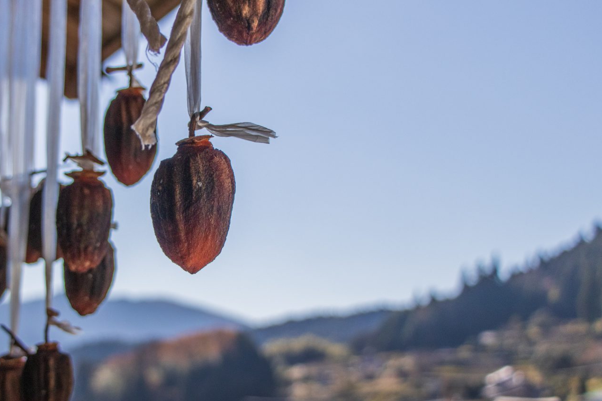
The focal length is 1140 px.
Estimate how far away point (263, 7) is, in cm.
59.2
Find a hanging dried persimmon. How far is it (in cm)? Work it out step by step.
Location: (192, 202)
Edges: (187, 270), (202, 135)
Size in pixels = √((202 - 187)² + (270 - 135)²) = 136 px
Physical size ≈ 7.0 cm
Depth = focal length × physical size / size in pixels = 1140 × 7.0 / 136 = 58.7 cm
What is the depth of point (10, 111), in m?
0.62
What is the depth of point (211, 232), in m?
0.59
